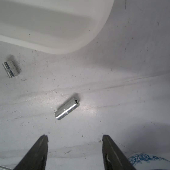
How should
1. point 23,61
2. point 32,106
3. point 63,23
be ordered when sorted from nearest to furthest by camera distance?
point 63,23
point 23,61
point 32,106

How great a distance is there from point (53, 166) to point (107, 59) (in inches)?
10.05

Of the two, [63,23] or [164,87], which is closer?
[63,23]

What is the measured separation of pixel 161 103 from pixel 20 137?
28.4 cm

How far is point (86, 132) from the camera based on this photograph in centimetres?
20.4

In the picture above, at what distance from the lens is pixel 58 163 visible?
0.764 ft

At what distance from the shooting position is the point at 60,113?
18.4 cm

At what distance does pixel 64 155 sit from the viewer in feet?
0.74

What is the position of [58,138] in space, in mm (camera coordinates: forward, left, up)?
(212, 56, -105)

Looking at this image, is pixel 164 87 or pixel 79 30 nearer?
pixel 79 30

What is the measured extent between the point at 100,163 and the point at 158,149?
11.3 cm

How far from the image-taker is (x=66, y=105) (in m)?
0.18

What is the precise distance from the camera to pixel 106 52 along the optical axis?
0.16 m

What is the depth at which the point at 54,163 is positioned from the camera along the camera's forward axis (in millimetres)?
234

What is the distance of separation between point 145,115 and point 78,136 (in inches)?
5.10

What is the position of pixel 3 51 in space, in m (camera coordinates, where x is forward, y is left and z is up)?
(0.166, 0.145, 0.055)

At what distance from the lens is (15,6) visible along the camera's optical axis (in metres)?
0.14
